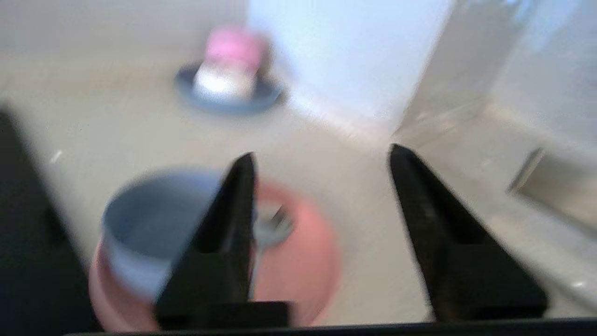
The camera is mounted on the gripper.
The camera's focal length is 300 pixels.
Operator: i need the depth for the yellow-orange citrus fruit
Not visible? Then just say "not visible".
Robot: not visible
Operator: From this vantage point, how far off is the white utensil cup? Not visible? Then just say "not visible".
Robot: not visible
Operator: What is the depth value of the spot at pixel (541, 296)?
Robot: 6.8 cm.
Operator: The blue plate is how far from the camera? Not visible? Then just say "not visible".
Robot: 52.6 cm.
